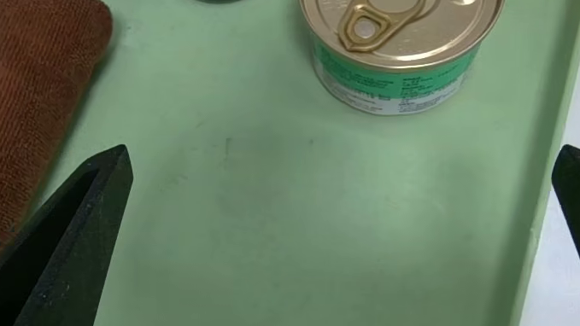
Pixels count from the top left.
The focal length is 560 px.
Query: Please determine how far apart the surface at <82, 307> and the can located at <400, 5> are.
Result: Somewhere around 0.138 metres.
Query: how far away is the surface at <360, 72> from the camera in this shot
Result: The camera is 0.180 metres from the surface at <360, 72>.
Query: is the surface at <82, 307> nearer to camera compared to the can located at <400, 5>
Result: Yes.
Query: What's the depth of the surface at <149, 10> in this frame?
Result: Estimated at 0.233 metres.
